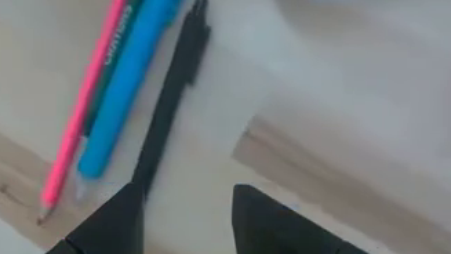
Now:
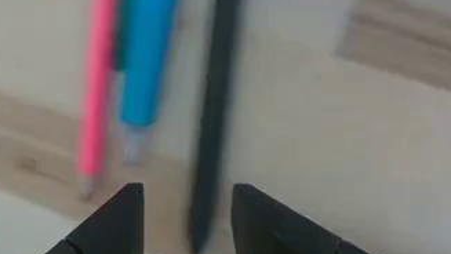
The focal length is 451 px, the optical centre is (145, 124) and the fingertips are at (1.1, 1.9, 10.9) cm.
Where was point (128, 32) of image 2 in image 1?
[98, 111]
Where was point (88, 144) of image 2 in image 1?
[52, 182]
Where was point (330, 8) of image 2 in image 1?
[233, 125]
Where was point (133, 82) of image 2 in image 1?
[92, 146]
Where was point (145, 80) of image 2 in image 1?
[101, 147]
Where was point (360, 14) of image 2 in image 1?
[251, 133]
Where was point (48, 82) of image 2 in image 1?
[35, 132]
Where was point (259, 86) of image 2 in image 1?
[178, 167]
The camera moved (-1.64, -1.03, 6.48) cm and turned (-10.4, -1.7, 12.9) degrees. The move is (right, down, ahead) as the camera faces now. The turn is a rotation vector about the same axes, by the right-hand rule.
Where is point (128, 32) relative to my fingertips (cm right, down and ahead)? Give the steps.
Match in image 1: (98, 111)
Lens distortion: small
Without the rotation = (98, 111) rotated by (10.4, 1.7, -12.9) degrees = (100, 38)
Disparity in x = 100 - 128 = -28 px
Pixels from centre = 100 - 145 = -45 px
Depth = (focal length * move right - pixels from centre * move ahead) / disparity = (451 * (-1.64) - (-45) * 6.48) / (-28) = (-739.64 - (-291.6)) / (-28) = -448.04 / (-28) = 16.0 cm
Right of the camera = (x - centre x) * depth / focal length = (128 - 145) * 16.0 / 451 = -0.6 cm
Down from the camera = (y - centre y) * depth / focal length = (32 - 124) * 16.0 / 451 = -3.3 cm
From the fingertips = (right, down, depth) - fingertips = (-0.6, -3.3, 16.0) - (1.1, 1.9, 10.9) = (-1.7, -5.2, 5.1) cm
Is that point where the fingertips would close? no
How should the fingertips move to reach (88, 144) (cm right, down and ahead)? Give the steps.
Match in image 1: (52, 182)
Lens distortion: small
Without the rotation = (52, 182) rotated by (10.4, 1.7, -12.9) degrees = (73, 118)
Disparity in y = 118 - 144 = -26 px
Pixels from centre = 118 - 124 = -6 px
Depth = (focal length * move down - pixels from centre * move ahead) / disparity = (451 * (-1.03) - (-6) * 6.48) / (-26) = (-464.53 - (-38.88)) / (-26) = -425.65 / (-26) = 16.4 cm
Right of the camera = (x - centre x) * depth / focal length = (88 - 145) * 16.4 / 451 = -2.1 cm
Down from the camera = (y - centre y) * depth / focal length = (144 - 124) * 16.4 / 451 = 0.7 cm
From the fingertips = (right, down, depth) - fingertips = (-2.1, 0.7, 16.4) - (1.1, 1.9, 10.9) = (-3.2, -1.2, 5.5) cm
Is that point where the fingertips would close? no
